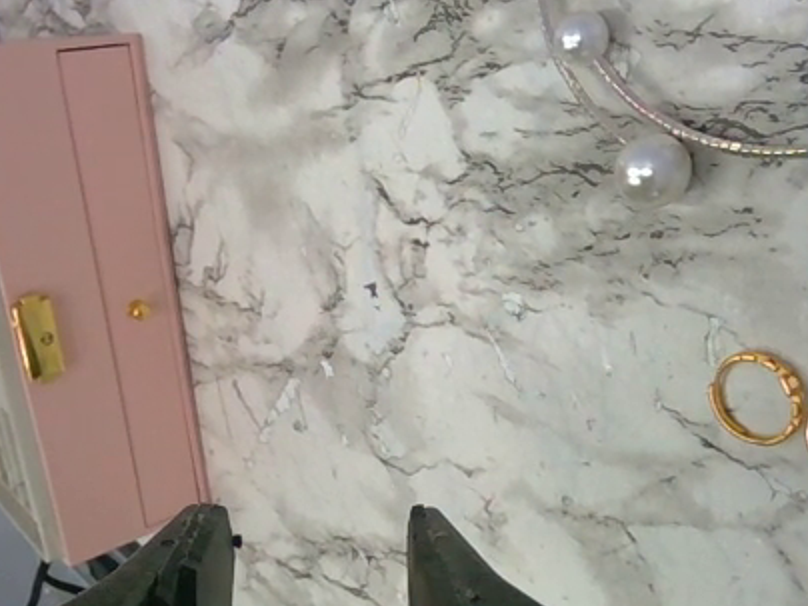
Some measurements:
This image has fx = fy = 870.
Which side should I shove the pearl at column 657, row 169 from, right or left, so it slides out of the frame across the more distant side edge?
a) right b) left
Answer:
a)
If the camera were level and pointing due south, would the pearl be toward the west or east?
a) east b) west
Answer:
b)
